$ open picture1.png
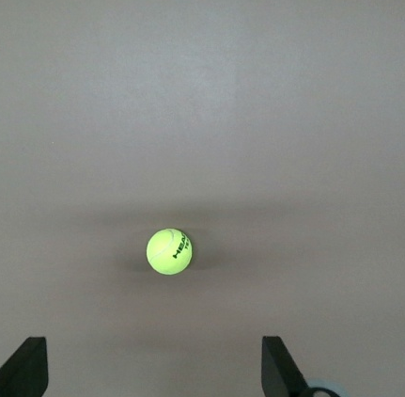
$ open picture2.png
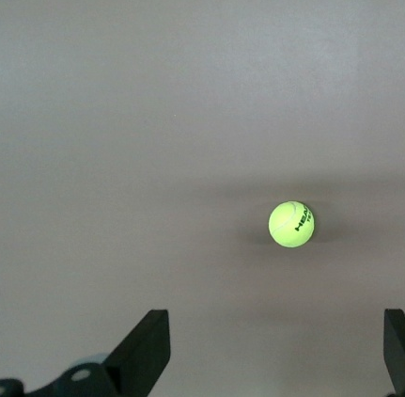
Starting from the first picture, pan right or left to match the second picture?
left
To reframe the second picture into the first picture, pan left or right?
right
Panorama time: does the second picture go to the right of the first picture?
no
